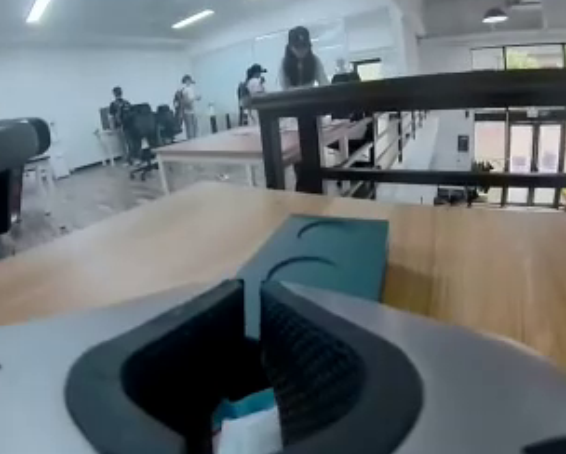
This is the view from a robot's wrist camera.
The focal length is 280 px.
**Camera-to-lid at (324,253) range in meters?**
The camera is 0.36 m from the lid at (324,253).

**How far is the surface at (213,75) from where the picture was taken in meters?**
Depth: 6.05 m.

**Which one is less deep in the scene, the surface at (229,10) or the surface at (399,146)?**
That would be the surface at (399,146).

